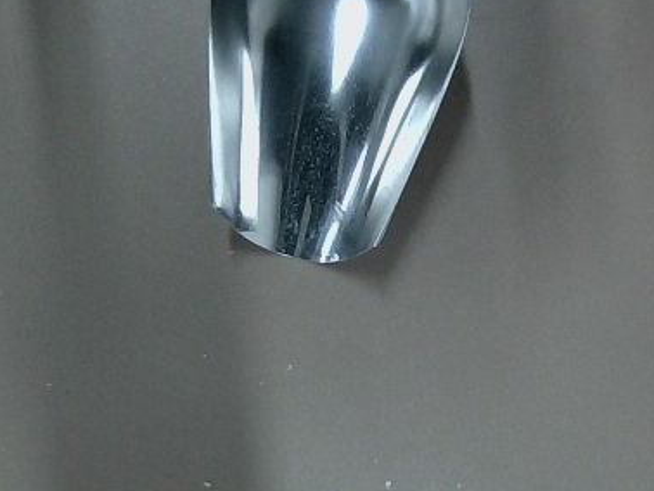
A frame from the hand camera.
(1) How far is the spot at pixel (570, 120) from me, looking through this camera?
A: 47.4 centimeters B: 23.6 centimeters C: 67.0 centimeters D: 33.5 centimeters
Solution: D
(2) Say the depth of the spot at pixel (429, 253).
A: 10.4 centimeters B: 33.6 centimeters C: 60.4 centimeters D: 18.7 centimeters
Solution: B
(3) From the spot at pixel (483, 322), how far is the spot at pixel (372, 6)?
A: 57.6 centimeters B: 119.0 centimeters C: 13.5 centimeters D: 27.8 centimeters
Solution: C
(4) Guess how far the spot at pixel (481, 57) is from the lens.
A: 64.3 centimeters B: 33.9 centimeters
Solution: B
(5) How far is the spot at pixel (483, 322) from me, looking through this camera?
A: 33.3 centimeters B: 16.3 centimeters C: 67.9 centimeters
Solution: A
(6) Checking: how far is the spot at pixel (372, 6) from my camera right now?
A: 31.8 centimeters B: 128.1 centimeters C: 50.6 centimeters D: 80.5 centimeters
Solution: A
